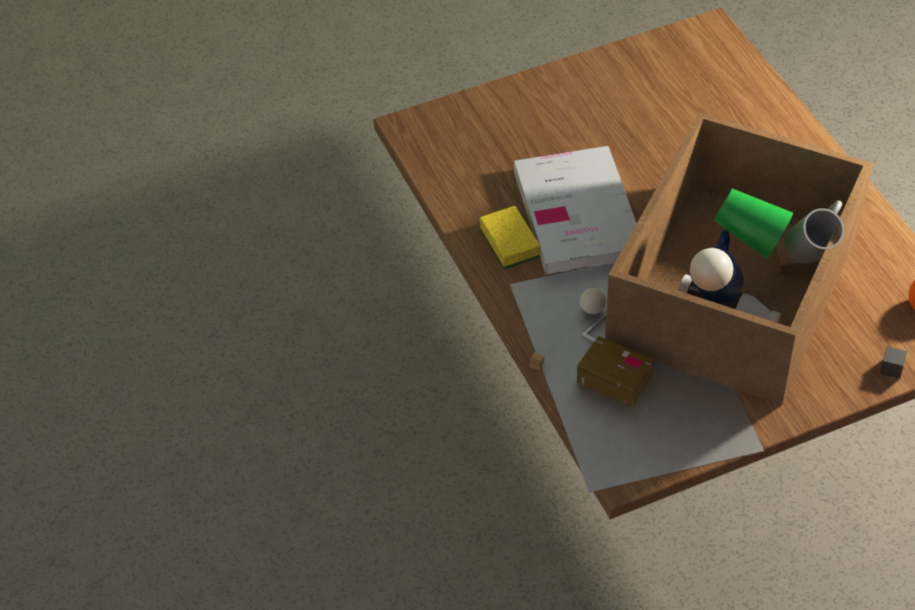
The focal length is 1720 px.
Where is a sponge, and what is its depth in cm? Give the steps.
Pixel: (510, 237)
Edge pixels: (491, 248), (528, 226)
Span in the image = √((528 - 491)² + (248 - 226)²) = 43 px
Physical span ≈ 7.6 cm
Distance from the camera = focal length × physical span / span in the image = 1720 × 7.6 / 43 = 304.0 cm
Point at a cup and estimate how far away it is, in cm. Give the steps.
Pixel: (753, 221)
Edge pixels: (723, 204), (780, 236)
Span in the image = √((780 - 723)² + (236 - 204)²) = 65 px
Physical span ≈ 10.1 cm
Distance from the camera = focal length × physical span / span in the image = 1720 × 10.1 / 65 = 267.3 cm
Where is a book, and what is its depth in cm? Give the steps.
Pixel: (575, 208)
Edge pixels: (530, 222), (625, 193)
Span in the image = √((625 - 530)² + (222 - 193)²) = 99 px
Physical span ≈ 17.6 cm
Distance from the camera = focal length × physical span / span in the image = 1720 × 17.6 / 99 = 305.8 cm
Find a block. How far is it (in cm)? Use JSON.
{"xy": [893, 362], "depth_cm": 270.8}
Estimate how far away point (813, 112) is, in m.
4.013
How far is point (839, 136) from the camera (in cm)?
395.9
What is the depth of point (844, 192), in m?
2.859
